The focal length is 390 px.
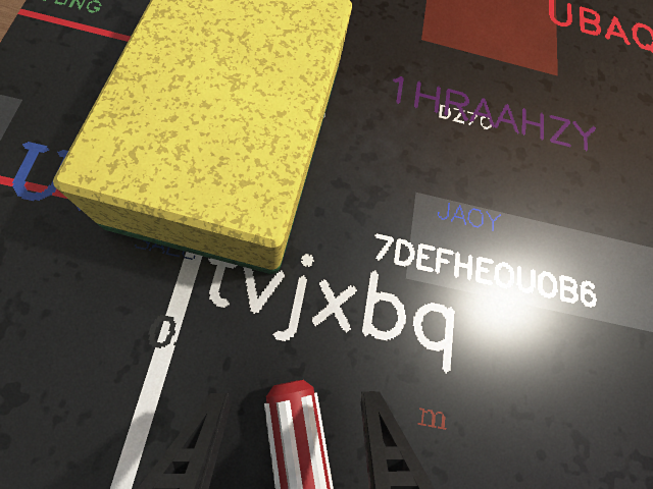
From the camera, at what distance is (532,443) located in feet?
0.480

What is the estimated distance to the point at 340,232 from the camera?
0.162m

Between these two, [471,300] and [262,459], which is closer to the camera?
[262,459]

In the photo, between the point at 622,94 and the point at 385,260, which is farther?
the point at 622,94

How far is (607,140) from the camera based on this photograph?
0.652ft

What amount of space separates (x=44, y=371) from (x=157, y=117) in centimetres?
9.3

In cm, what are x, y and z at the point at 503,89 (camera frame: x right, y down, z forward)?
(9.1, -8.0, 19.9)

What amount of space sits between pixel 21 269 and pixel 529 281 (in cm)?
19.9

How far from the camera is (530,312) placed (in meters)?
0.163

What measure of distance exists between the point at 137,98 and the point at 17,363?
98 millimetres

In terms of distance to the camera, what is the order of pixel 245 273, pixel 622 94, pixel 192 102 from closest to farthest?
pixel 192 102
pixel 245 273
pixel 622 94

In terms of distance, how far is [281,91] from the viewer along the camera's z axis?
5.32 inches

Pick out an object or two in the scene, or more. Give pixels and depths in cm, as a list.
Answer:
- sponge (210,126): 12.7 cm

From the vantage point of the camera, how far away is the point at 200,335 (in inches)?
5.58

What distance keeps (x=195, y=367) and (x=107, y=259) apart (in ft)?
0.172

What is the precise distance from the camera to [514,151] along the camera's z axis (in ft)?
0.617

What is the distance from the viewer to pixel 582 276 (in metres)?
0.172

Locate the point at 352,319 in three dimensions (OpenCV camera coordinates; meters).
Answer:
(0.010, 0.029, 0.151)
